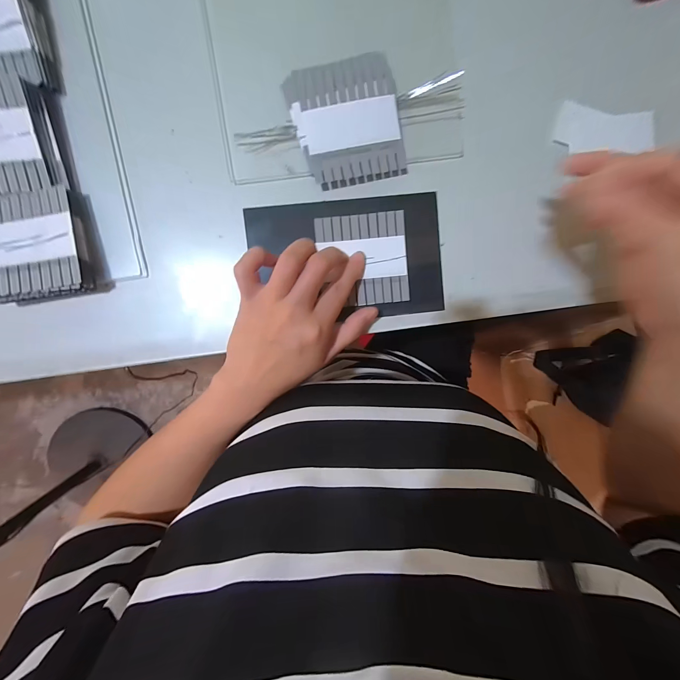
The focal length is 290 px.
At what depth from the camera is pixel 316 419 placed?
0.23 m

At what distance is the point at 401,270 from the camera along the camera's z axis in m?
0.26

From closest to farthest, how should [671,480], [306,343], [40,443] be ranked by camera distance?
[306,343], [671,480], [40,443]

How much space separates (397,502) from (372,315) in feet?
0.46

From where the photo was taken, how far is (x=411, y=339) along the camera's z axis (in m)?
0.51

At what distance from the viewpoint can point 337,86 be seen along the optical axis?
0.24 metres

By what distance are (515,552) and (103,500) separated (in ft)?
1.10

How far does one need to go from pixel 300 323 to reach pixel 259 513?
0.13 meters

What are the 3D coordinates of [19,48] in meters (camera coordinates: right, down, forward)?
(-0.240, -0.218, 0.218)

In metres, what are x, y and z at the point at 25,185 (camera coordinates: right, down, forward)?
(-0.245, -0.121, 0.227)

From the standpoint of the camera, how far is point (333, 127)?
24.4cm

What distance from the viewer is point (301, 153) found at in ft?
0.81

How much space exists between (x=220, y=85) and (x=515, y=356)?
1.830 ft

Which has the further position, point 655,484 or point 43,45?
point 655,484

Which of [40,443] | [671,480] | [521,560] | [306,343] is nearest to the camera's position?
[521,560]

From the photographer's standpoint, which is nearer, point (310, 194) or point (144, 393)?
point (310, 194)

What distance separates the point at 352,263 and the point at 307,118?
124 mm

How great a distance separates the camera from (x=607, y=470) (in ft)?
0.99

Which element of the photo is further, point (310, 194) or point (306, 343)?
point (310, 194)

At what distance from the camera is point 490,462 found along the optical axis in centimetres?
25.7

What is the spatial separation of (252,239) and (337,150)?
10.3 centimetres

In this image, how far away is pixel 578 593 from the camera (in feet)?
0.46

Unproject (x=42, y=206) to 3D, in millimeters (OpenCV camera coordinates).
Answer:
(-236, -106, 232)
